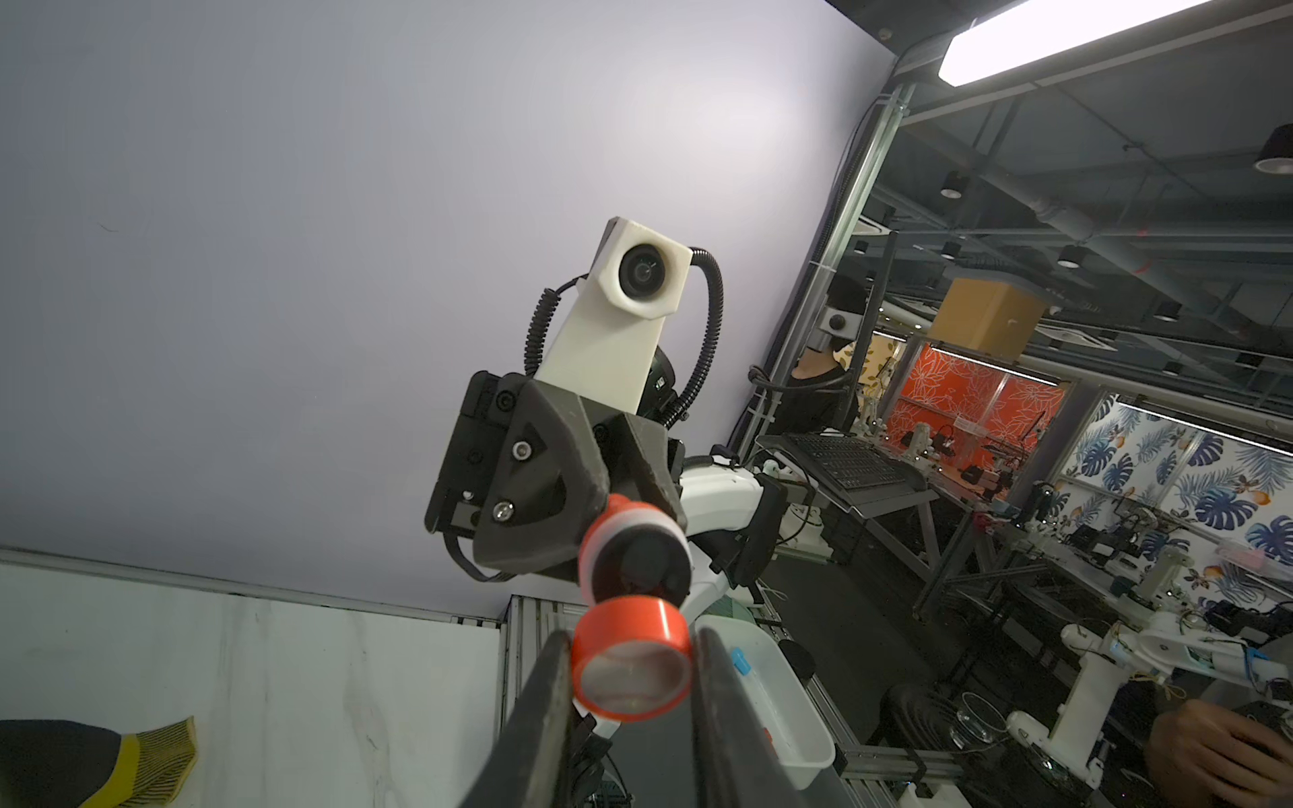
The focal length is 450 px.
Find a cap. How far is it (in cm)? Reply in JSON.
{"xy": [630, 672], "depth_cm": 8.6}
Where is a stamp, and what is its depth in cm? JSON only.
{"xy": [633, 553], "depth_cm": 10.3}
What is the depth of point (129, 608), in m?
0.534
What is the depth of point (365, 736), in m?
0.505
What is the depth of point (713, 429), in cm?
77.0
